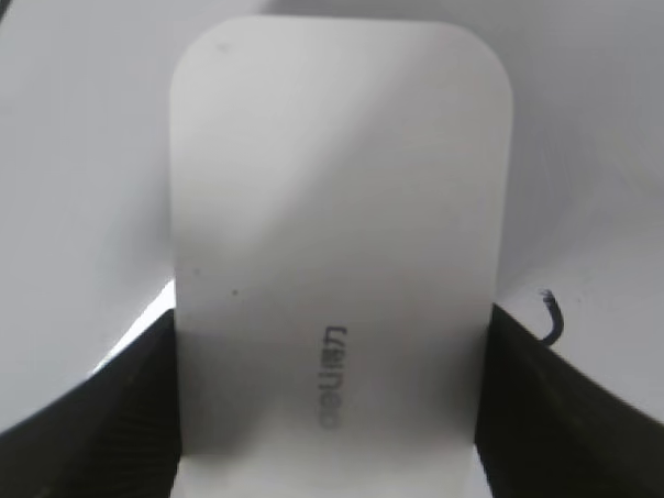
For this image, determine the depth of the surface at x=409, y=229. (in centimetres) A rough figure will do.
approximately 10 centimetres
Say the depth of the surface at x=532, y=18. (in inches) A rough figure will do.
approximately 5 inches
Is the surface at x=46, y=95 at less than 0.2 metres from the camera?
yep
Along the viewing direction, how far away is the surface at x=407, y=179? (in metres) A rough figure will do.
approximately 0.10 metres
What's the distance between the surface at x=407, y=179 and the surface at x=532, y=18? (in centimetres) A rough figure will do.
approximately 7 centimetres
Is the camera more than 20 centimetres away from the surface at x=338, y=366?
nope
